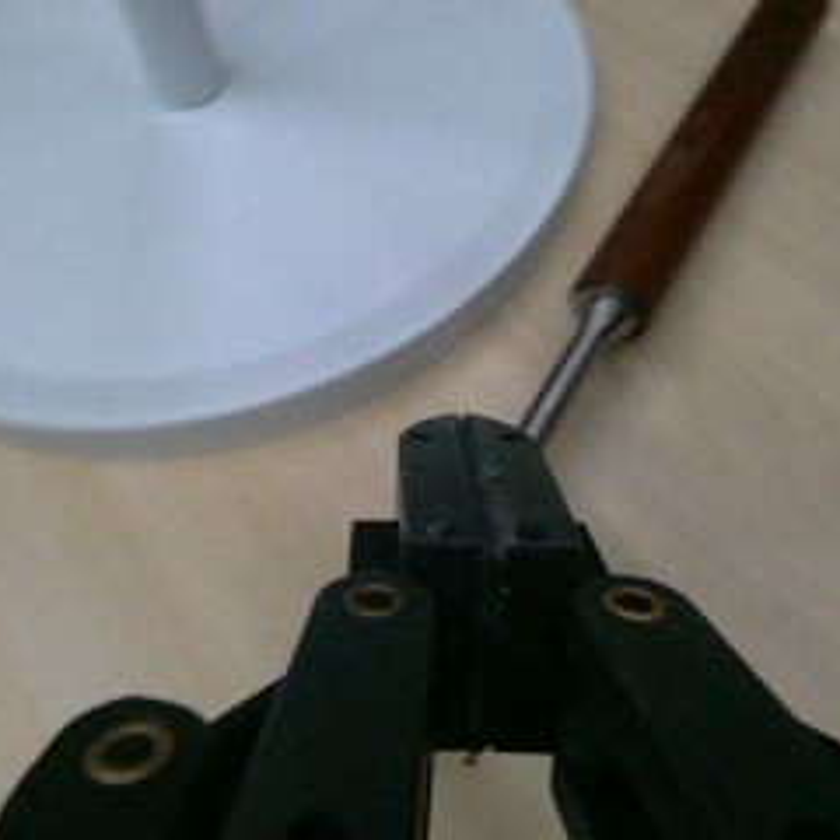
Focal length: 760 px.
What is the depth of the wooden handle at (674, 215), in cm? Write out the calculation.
True size: about 1.6 cm
Edge pixels: (634, 191), (697, 229)
Size in pixels = sqrt((697 - 634)^2 + (229 - 191)^2) = 74 px
Depth = focal length * true size / size in pixels = 760 * 1.6 / 74 = 16.4 cm
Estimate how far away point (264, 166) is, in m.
0.185
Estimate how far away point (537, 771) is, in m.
0.114
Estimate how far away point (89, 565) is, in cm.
15.0
